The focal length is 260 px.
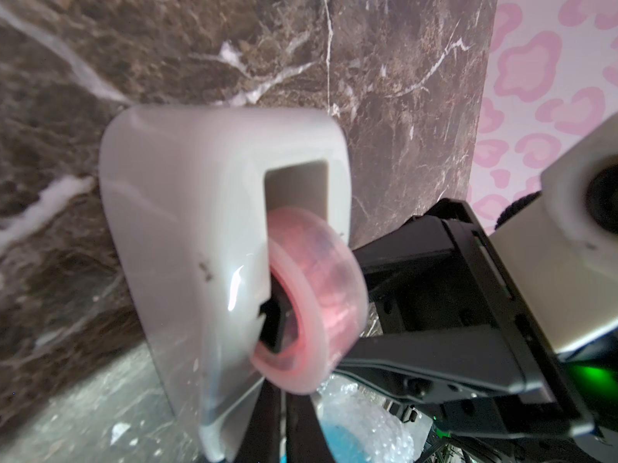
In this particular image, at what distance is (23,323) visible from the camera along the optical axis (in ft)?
0.196

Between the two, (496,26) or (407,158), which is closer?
(407,158)

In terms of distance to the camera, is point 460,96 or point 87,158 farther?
point 460,96

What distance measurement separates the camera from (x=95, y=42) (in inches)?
2.40

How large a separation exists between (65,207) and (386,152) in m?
0.200

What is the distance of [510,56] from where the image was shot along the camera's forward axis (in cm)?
45.6

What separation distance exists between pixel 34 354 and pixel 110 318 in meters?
0.018

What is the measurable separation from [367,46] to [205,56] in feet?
0.370

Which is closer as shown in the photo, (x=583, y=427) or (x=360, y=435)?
(x=583, y=427)

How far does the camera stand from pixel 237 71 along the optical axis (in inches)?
3.72

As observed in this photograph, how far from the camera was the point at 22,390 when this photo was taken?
6.2cm

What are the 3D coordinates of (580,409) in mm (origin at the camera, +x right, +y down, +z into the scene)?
(97, 60, 104)

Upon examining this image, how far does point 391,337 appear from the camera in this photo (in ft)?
0.340

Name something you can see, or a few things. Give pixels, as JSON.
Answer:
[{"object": "pink tape roll", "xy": [314, 304]}]

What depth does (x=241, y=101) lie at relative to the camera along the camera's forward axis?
0.098m

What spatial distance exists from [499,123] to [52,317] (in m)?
0.635

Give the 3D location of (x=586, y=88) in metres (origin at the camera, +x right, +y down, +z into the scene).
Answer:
(0.406, -0.198, 0.429)

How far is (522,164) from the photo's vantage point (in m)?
0.516
